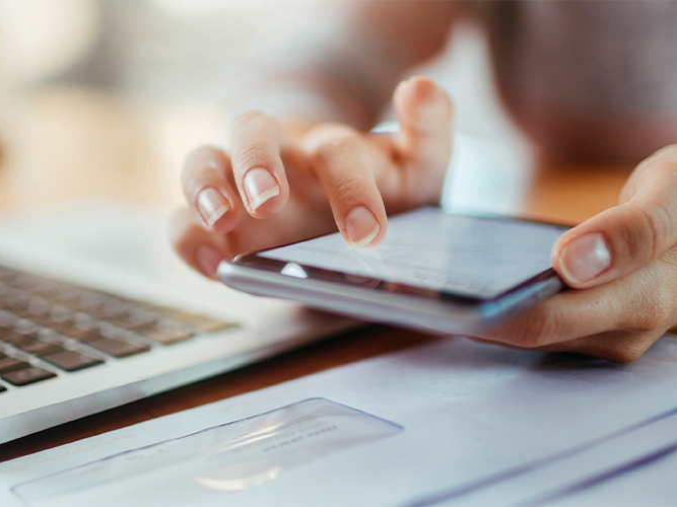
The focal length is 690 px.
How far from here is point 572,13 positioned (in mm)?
722

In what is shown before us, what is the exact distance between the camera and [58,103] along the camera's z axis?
1622 millimetres

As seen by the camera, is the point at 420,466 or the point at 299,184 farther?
the point at 299,184

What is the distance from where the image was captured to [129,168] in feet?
3.13

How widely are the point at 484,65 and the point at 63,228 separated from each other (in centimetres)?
54

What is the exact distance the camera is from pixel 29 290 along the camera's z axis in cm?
42

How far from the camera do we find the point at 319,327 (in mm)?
356

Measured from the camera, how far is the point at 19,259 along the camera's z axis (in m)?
0.51

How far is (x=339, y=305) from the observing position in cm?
24

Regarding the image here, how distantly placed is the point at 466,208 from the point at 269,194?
41cm

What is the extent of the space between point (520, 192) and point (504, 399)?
1.58 feet

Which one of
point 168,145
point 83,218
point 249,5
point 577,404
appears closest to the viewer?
point 577,404

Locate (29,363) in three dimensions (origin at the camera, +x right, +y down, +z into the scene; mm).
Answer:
(-137, 49, 293)

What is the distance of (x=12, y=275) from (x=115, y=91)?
2.17 meters

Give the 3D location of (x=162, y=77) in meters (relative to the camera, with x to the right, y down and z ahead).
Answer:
(-0.59, -0.59, 2.26)

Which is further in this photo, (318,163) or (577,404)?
(318,163)

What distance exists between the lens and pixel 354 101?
2.40ft

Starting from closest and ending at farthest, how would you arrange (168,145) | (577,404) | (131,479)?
1. (131,479)
2. (577,404)
3. (168,145)

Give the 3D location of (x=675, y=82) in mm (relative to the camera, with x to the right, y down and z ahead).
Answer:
(319, -163, 694)

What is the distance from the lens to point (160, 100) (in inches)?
87.7

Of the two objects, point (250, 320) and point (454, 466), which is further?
point (250, 320)

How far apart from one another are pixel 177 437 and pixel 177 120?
3.75ft

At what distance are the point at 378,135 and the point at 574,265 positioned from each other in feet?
0.75
